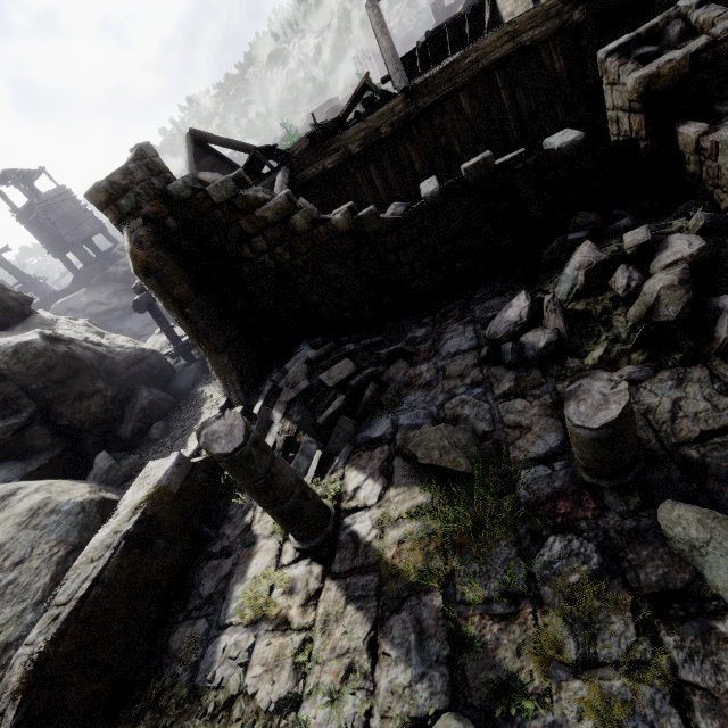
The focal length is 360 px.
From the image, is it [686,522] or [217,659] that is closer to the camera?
[686,522]

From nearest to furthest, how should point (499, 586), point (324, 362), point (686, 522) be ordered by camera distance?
1. point (686, 522)
2. point (499, 586)
3. point (324, 362)

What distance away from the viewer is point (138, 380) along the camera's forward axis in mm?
12742

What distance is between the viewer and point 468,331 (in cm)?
706

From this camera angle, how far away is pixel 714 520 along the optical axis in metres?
3.11

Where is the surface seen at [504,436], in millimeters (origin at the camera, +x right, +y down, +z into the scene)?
(1895, 974, 4910)

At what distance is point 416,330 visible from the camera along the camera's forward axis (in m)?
8.04

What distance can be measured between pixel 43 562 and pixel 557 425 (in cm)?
852

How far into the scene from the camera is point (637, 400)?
4324mm

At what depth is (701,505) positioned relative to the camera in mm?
3311

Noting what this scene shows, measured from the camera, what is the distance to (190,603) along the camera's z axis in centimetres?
536

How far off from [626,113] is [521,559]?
24.5 ft

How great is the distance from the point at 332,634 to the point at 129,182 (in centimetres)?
853

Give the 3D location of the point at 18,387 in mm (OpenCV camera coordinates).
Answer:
(-9810, 663, 10344)

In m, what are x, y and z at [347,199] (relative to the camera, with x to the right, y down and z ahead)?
(-0.59, -5.92, 13.10)

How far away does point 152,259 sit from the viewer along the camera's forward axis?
739 cm

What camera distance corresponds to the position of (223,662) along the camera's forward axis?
445cm

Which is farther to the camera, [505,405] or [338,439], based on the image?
[338,439]

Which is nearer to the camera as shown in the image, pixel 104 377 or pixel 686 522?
pixel 686 522

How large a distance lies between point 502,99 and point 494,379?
32.9 feet

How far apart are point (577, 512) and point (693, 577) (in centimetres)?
95

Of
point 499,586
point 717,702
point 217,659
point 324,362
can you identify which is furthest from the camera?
point 324,362

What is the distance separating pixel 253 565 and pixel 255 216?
655 centimetres
